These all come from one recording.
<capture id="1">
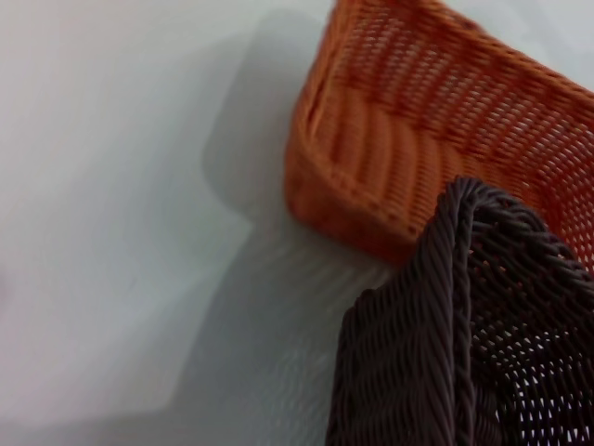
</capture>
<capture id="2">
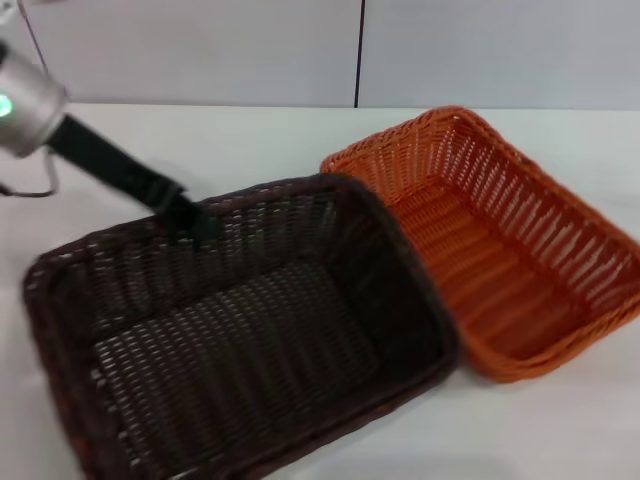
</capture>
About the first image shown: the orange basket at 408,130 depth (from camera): 20.5 inches.
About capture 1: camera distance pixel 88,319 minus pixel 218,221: -2.6 inches.
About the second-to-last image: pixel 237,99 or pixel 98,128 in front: Pixel 98,128.
